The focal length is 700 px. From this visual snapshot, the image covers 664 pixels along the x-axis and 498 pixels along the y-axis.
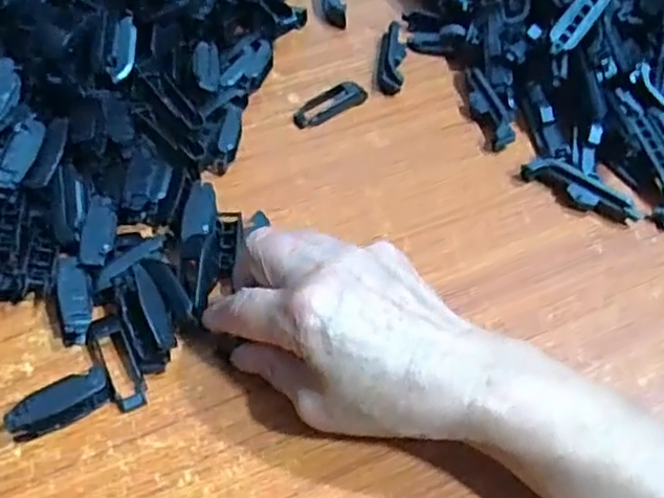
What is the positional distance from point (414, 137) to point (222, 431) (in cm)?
23.9

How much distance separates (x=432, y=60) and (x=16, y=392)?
362 mm

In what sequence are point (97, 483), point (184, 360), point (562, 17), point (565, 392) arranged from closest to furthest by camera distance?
point (565, 392) < point (97, 483) < point (184, 360) < point (562, 17)

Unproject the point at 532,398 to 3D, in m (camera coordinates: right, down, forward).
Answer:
(0.083, 0.062, 0.289)

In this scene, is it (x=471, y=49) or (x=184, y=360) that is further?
(x=471, y=49)

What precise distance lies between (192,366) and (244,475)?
0.066 m

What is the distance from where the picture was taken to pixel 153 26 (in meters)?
0.476

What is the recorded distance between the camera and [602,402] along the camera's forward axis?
296 mm

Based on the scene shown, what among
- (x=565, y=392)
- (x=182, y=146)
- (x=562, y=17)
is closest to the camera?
(x=565, y=392)

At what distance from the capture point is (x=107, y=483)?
327mm

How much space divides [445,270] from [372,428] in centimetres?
13.4

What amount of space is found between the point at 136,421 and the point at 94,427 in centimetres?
2.0

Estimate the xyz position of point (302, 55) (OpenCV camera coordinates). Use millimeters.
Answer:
(-23, -147, 531)

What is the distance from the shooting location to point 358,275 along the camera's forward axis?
1.031 ft

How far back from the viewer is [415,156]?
1.532ft

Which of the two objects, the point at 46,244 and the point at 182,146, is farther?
the point at 182,146

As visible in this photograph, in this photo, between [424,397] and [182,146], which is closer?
[424,397]

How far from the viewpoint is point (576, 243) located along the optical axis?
0.426m

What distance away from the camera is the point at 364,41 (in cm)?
54.3

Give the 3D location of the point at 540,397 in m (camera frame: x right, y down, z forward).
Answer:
(0.087, 0.062, 0.290)

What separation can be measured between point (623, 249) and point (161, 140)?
0.292m

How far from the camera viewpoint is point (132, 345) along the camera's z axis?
0.358 metres

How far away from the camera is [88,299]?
14.86 inches
